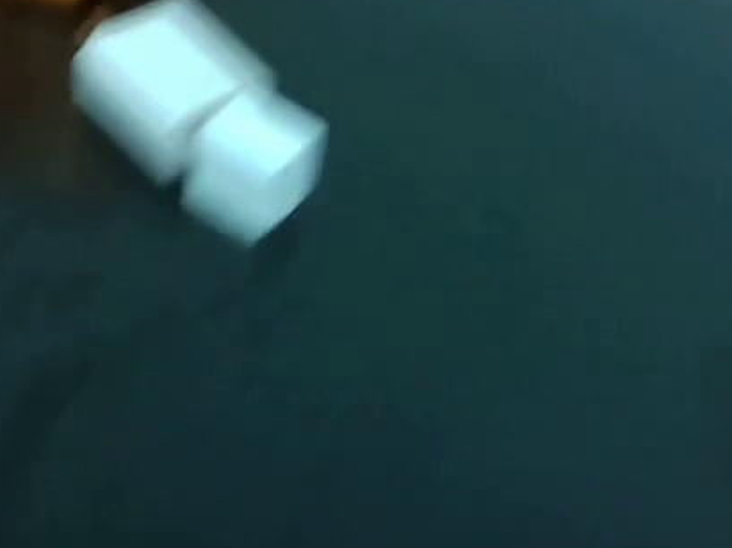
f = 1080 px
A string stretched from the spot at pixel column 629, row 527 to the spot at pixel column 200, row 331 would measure 151 mm.
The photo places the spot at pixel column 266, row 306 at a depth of 366 mm.
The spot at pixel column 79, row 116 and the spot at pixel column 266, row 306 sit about 107 mm from each other.
